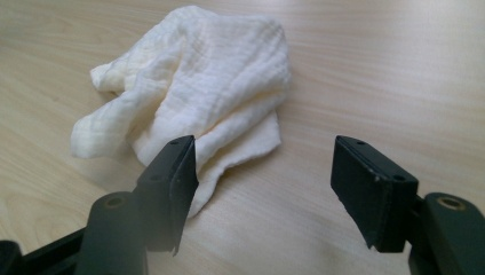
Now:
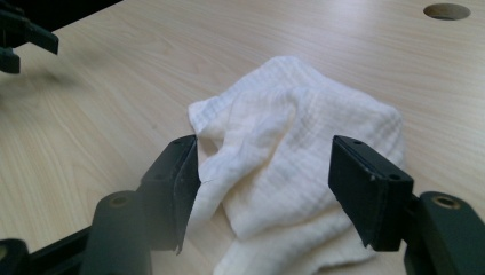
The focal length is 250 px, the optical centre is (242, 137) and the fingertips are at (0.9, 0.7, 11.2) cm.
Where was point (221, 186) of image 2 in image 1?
[116, 117]
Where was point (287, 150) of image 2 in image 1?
[183, 76]
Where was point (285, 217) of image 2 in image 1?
[185, 131]
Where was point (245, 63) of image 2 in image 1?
[149, 25]
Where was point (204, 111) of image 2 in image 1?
[106, 71]
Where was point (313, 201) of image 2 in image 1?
[208, 108]
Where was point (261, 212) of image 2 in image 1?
[161, 133]
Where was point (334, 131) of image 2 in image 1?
[224, 48]
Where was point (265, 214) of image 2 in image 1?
[166, 134]
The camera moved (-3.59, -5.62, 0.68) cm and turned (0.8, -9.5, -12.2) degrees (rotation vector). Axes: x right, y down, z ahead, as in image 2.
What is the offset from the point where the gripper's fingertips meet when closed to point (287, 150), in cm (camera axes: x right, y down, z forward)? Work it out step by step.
Match in image 1: (183, 76)
Lens distortion: small
Corrected for the turn = (183, 76) rotated by (-0.8, 9.5, 12.2) degrees = (239, 74)
Disparity in y = 74 - 150 = -76 px
Pixels from centre = 74 - 137 = -63 px
Depth = (focal length * move down - pixels from centre * move ahead) / disparity = (250 * (-5.62) - (-63) * 0.68) / (-76) = (-1405 - (-42.84)) / (-76) = -1362.16 / (-76) = 17.9 cm
Right of the camera = (x - centre x) * depth / focal length = (287 - 242) * 17.9 / 250 = 3.2 cm
Down from the camera = (y - centre y) * depth / focal length = (150 - 137) * 17.9 / 250 = 0.9 cm
Offset = (right, down, depth) - fingertips = (3.2, 0.9, 17.9) - (0.9, 0.7, 11.2) = (2.3, 0.2, 6.7) cm
Between the fingers? no
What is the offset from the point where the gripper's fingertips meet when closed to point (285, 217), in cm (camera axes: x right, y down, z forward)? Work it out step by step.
Match in image 1: (185, 131)
Lens distortion: small
Corrected for the turn = (185, 131) rotated by (-0.8, 9.5, 12.2) degrees = (229, 127)
Disparity in y = 127 - 217 = -90 px
Pixels from centre = 127 - 137 = -10 px
Depth = (focal length * move down - pixels from centre * move ahead) / disparity = (250 * (-5.62) - (-10) * 0.68) / (-90) = (-1405 - (-6.8)) / (-90) = -1398.2 / (-90) = 15.5 cm
Right of the camera = (x - centre x) * depth / focal length = (285 - 242) * 15.5 / 250 = 2.7 cm
Down from the camera = (y - centre y) * depth / focal length = (217 - 137) * 15.5 / 250 = 5.0 cm
Offset = (right, down, depth) - fingertips = (2.7, 5.0, 15.5) - (0.9, 0.7, 11.2) = (1.8, 4.3, 4.3) cm
Between the fingers? no
